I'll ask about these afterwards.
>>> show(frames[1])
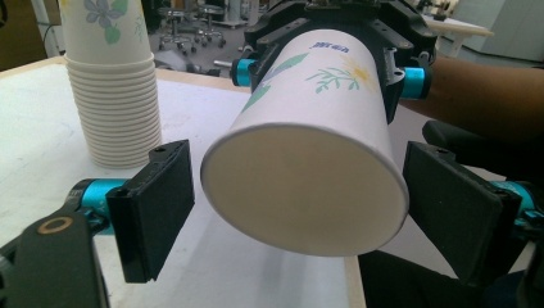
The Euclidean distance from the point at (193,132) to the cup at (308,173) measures 29 centimeters.
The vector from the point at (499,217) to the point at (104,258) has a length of 22 centimeters.
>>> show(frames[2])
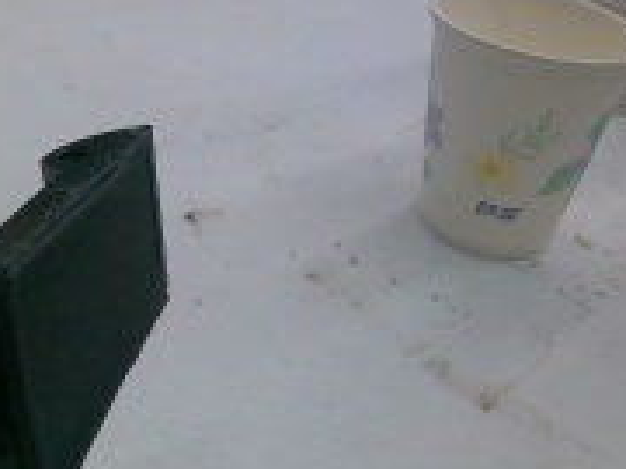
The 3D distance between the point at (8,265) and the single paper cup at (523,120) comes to 19 centimeters.
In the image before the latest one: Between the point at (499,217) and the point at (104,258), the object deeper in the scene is the point at (104,258).
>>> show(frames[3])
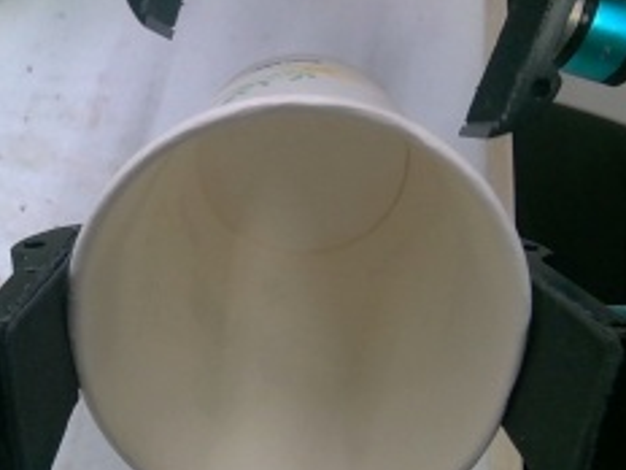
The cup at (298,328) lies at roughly 13 centimeters from the camera.
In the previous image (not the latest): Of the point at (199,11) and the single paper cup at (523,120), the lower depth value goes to the single paper cup at (523,120).
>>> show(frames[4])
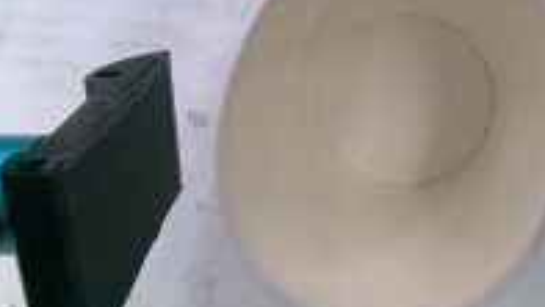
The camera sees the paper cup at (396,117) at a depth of 14 centimeters.
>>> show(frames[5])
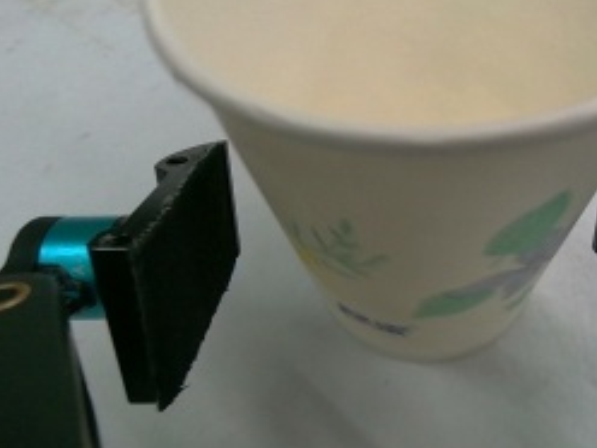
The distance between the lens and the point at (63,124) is 18 centimeters.
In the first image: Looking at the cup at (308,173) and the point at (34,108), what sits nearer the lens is the cup at (308,173).
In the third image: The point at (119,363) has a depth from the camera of 9 centimeters.
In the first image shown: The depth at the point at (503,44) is 329 centimeters.
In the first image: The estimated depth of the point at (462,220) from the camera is 7 centimeters.
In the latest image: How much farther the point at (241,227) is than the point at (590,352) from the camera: 3 centimeters.
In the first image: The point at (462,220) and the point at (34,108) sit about 47 centimeters from each other.
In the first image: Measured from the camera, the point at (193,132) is 35 centimeters away.
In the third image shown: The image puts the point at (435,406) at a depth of 10 centimeters.
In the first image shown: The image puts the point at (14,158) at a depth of 27 centimeters.
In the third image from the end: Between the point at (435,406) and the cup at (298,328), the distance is 4 centimeters.
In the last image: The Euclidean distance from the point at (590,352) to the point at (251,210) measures 9 centimeters.
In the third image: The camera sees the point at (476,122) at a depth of 12 centimeters.
